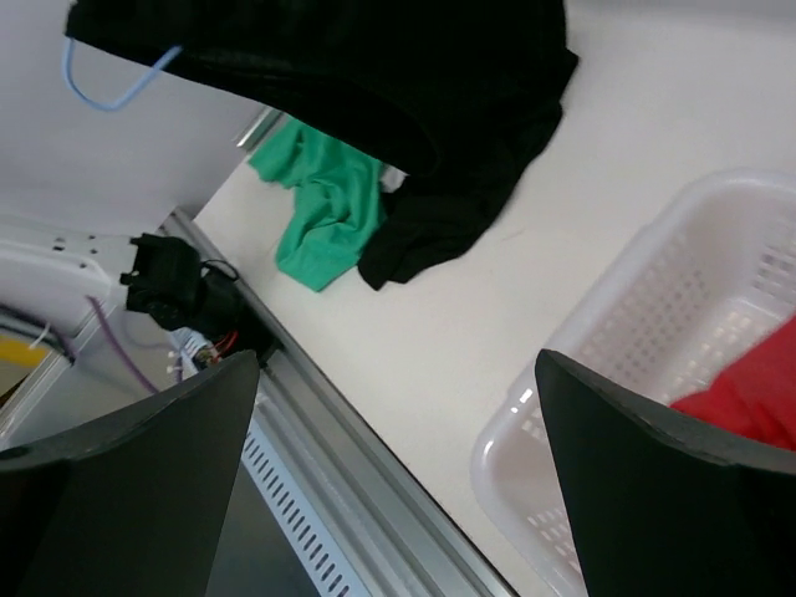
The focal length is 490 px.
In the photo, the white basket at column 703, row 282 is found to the right of the gripper.
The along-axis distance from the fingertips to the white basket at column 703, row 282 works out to 142 millimeters.
